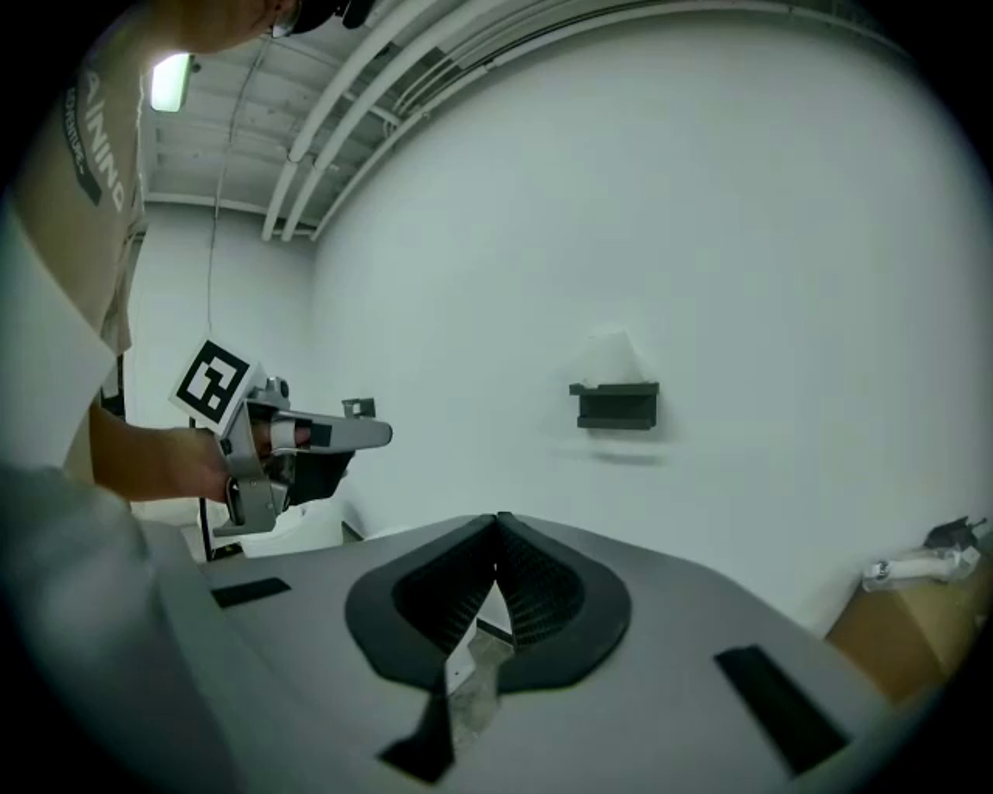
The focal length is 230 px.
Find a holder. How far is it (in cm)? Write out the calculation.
Location: (616, 405)
Endpoints: (579, 406), (657, 406)
Apparent size = 657 - 579 = 78 px
Actual size ≈ 16.7 cm
Depth = focal length · actual size / apparent size = 230 · 16.7 / 78 = 49.2 cm
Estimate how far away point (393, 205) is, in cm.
88.9
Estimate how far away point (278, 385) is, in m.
0.18
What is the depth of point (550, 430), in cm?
56.7
